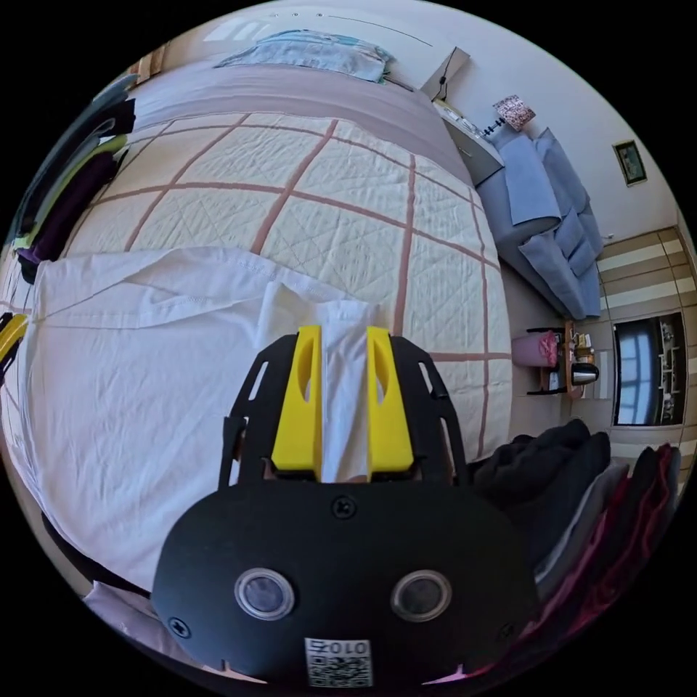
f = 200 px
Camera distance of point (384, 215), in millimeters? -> 255 mm or so.
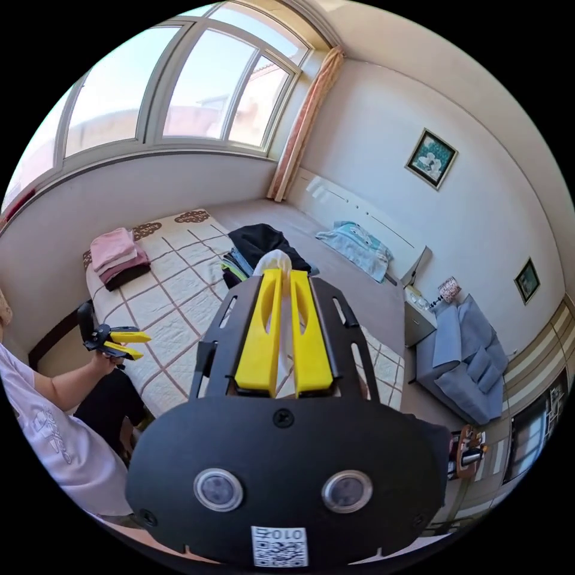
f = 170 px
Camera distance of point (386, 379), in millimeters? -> 793 mm or so.
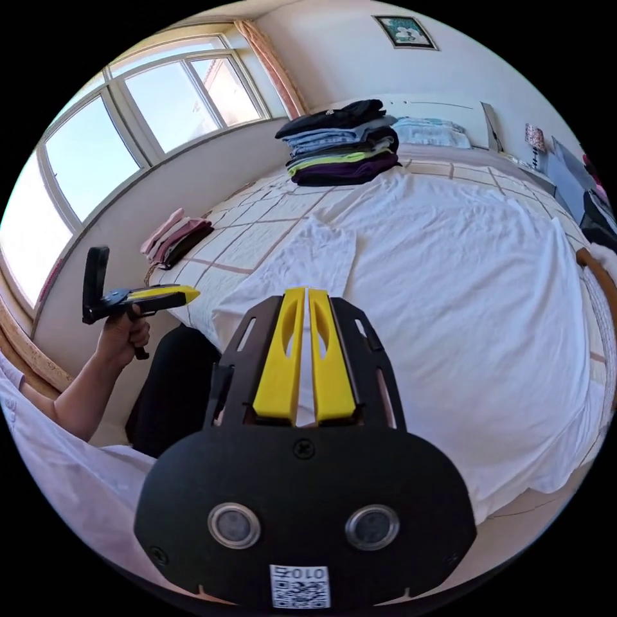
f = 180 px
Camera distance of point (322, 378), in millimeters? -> 69 mm or so.
